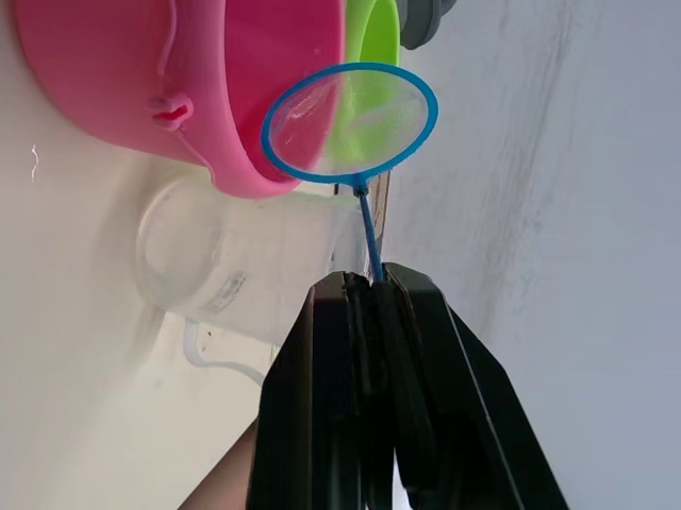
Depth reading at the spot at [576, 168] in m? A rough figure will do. 0.64
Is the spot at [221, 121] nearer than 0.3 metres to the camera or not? yes
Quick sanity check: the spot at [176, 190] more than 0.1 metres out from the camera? yes
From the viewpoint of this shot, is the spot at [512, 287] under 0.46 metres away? no
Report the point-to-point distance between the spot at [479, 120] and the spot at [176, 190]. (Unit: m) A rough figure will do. 0.58
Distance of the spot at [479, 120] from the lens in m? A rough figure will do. 0.68
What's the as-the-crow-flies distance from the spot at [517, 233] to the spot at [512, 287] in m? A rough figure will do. 0.10
